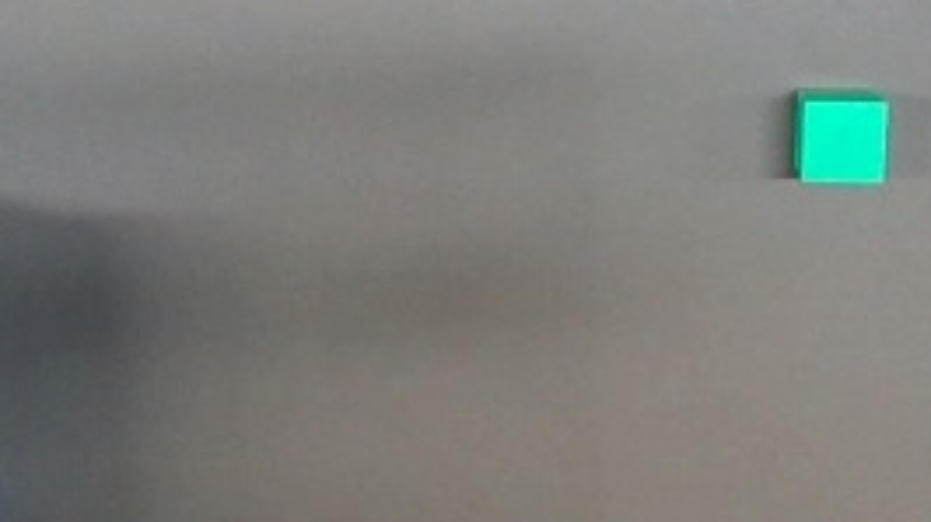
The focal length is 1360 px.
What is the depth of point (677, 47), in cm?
59.5
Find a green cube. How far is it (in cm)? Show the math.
Location: (841, 131)
Opposite edges: (796, 138), (887, 138)
Size in the image = 887 - 796 = 91 px
Actual size ≈ 3.8 cm
Distance from the camera = focal length × actual size / size in the image = 1360 × 3.8 / 91 = 56.8 cm
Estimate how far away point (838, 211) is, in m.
0.607
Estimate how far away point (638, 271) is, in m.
0.615
